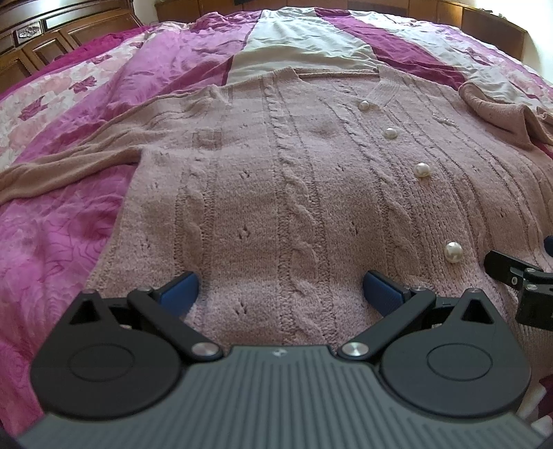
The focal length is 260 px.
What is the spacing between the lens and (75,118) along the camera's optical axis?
0.363 m

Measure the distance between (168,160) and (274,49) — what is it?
356 mm

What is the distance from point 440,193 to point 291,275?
12.5 cm

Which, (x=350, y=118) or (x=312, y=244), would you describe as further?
(x=350, y=118)

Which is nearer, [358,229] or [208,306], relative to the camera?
[208,306]

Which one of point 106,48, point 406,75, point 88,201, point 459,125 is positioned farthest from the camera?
point 106,48

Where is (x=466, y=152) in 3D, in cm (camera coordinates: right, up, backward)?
(18.7, 6.1, -20.3)

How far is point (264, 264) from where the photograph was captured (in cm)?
14.1

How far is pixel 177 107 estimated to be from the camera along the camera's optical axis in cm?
32.2

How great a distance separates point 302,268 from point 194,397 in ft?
0.333

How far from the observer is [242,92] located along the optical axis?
0.340 metres

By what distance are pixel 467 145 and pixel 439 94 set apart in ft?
0.547

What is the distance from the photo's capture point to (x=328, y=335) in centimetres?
11.3

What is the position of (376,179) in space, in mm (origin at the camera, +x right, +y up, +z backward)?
(70, 25, -177)

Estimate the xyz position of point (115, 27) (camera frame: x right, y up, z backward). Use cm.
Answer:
(-99.2, 112.4, -99.4)

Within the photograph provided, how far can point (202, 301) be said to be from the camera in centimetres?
12.9

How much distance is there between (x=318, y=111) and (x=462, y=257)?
0.695 ft

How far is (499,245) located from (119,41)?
139.7 centimetres

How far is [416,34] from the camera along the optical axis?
0.652 m

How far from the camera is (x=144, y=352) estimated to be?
0.053m

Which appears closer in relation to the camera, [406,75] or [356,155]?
[356,155]

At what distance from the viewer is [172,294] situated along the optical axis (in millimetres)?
102

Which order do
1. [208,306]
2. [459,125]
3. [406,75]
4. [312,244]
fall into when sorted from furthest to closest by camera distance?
[406,75] → [459,125] → [312,244] → [208,306]
